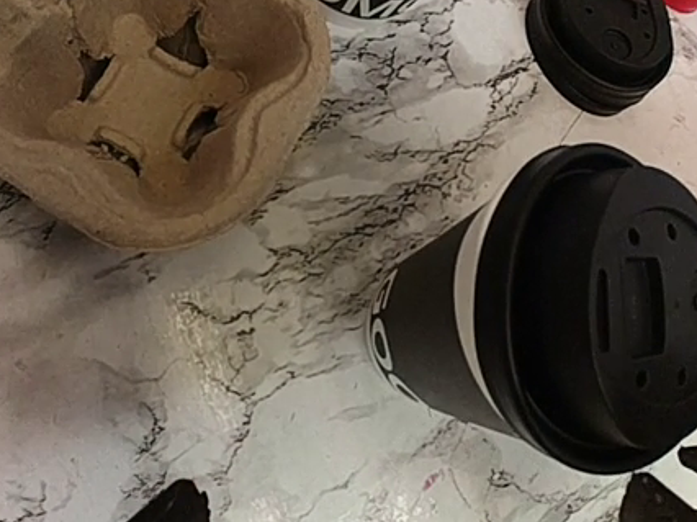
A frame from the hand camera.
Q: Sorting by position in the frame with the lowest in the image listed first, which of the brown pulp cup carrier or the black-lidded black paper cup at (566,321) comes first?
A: The black-lidded black paper cup
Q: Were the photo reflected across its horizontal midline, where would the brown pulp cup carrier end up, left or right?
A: Left
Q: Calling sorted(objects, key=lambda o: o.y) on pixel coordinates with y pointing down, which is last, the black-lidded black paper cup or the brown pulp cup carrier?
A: The black-lidded black paper cup
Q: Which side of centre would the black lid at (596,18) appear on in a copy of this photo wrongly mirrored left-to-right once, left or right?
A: Left
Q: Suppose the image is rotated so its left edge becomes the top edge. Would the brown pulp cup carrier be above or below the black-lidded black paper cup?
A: Above
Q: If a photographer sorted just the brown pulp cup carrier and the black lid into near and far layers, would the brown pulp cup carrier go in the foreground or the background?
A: The foreground
